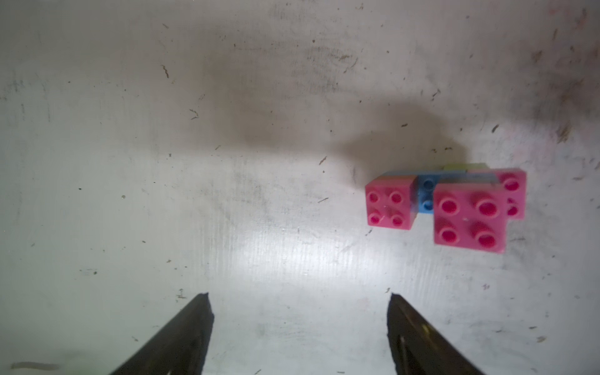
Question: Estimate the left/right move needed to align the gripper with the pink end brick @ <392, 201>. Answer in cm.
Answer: 6.8 to the right

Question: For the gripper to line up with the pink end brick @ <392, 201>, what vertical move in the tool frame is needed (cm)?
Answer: 1.1 up

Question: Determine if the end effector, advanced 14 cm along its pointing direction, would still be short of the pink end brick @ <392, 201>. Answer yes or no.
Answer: no

